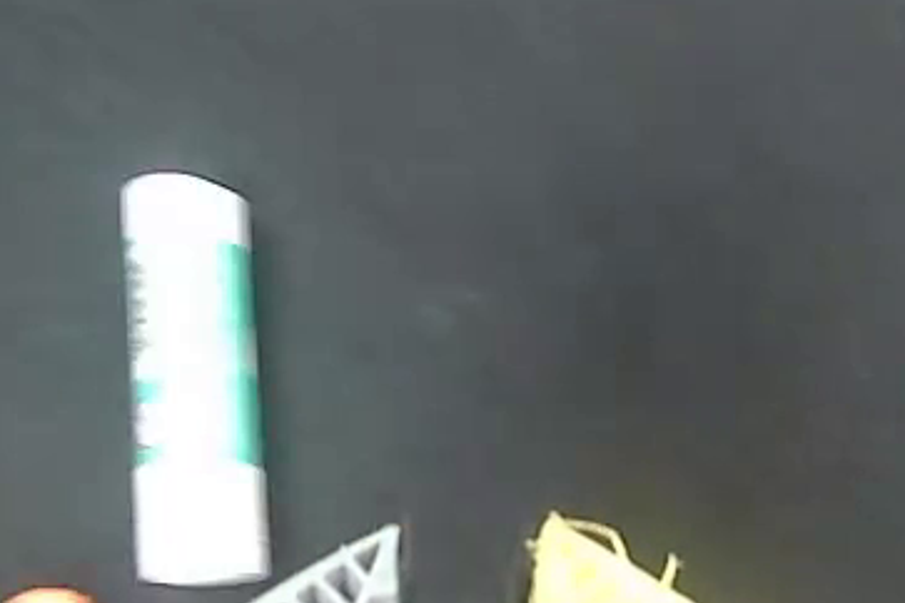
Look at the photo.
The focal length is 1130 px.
Input: Let me know the depth of the green label. (Unit: cm)
Output: 21.4 cm
Input: I need the width of the green label. (Unit: cm)
Output: 2.4 cm
Input: Next: overall length of the green label. (Unit: cm)
Output: 7.9 cm
